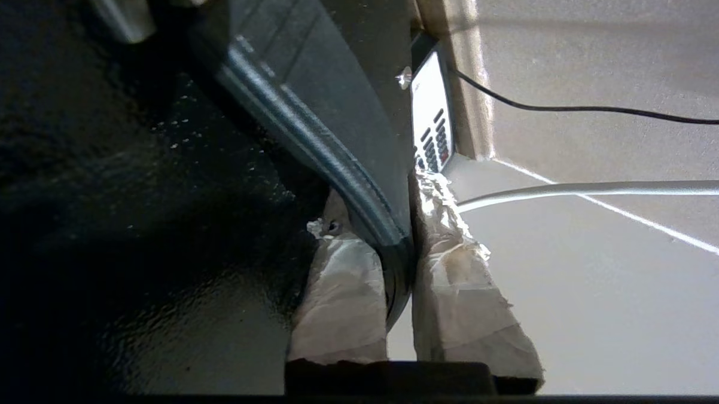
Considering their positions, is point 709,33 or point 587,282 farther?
point 587,282

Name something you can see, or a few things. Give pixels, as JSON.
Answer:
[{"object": "case", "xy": [331, 122]}]

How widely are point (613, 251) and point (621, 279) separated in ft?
0.094

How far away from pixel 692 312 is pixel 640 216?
0.098 metres

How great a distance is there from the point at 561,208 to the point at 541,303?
10.7 cm

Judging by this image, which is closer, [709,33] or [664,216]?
[709,33]

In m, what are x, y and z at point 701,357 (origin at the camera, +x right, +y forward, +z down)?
(0.299, 0.338, 0.136)

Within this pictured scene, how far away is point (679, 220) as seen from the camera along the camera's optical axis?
374 mm

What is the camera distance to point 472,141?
46.3 centimetres

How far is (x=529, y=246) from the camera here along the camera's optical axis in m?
0.421

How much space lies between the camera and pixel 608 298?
0.377 m

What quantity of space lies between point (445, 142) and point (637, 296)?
24.4 centimetres

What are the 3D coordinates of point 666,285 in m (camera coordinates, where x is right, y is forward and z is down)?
(0.291, 0.365, 0.080)

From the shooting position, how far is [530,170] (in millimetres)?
459

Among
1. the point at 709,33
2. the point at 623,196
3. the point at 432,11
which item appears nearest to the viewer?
the point at 709,33

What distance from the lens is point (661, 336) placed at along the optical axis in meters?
0.352

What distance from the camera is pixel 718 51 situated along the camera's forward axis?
0.217 m

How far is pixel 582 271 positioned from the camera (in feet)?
1.293
